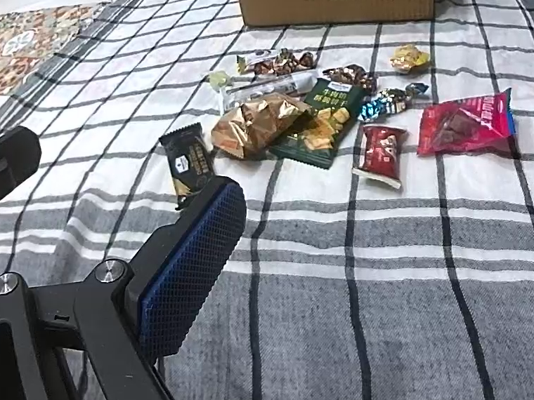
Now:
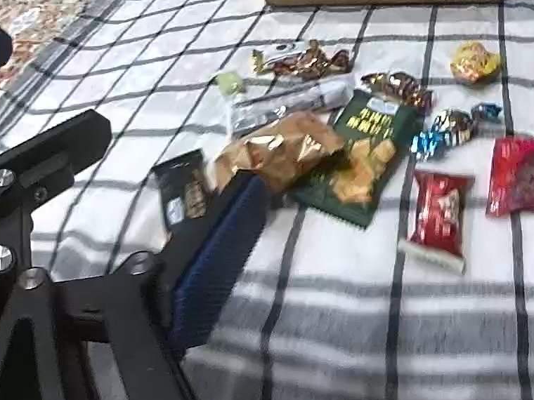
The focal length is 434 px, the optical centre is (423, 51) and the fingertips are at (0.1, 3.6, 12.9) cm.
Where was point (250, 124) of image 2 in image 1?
[239, 103]
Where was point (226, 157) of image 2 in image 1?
[221, 125]
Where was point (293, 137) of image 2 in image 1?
[274, 101]
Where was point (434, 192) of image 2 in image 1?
[377, 136]
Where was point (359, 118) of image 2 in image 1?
[322, 95]
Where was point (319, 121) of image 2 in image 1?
[292, 98]
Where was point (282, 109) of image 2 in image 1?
[264, 92]
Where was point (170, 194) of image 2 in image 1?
[176, 154]
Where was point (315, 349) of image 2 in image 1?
[291, 246]
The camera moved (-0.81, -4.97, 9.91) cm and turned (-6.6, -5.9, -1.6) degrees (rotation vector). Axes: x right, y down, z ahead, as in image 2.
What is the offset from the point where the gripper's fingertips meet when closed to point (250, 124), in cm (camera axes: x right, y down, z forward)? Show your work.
In image 1: (239, 103)
Lens distortion: noticeable, but triangulation still works here
Corrected for the turn = (239, 103) rotated by (6.6, 5.9, 1.6) degrees = (290, 47)
Disparity in y = 47 - 124 = -77 px
Pixels from centre = 47 - 51 = -4 px
Depth = (focal length * move down - pixels from centre * move ahead) / disparity = (434 * (-4.97) - (-4) * 9.91) / (-77) = (-2156.98 - (-39.64)) / (-77) = -2117.34 / (-77) = 27.5 cm
Right of the camera: about -11.7 cm
Down from the camera: about 5.0 cm
Offset = (right, down, depth) - fingertips = (-11.7, 5.0, 27.5) - (0.1, 3.6, 12.9) = (-11.8, 1.4, 14.6) cm
Is that point where the fingertips would close? no
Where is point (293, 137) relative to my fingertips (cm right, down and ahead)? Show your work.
In image 1: (274, 101)
Lens distortion: small
Corrected for the turn = (274, 101) rotated by (6.6, 5.9, 1.6) degrees = (323, 47)
Disparity in y = 47 - 137 = -90 px
Pixels from centre = 47 - 51 = -4 px
Depth = (focal length * move down - pixels from centre * move ahead) / disparity = (434 * (-4.97) - (-4) * 9.91) / (-90) = (-2156.98 - (-39.64)) / (-90) = -2117.34 / (-90) = 23.5 cm
Right of the camera: about -7.4 cm
Down from the camera: about 4.9 cm
Offset = (right, down, depth) - fingertips = (-7.4, 4.9, 23.5) - (0.1, 3.6, 12.9) = (-7.5, 1.3, 10.6) cm
Is that point where the fingertips would close? no
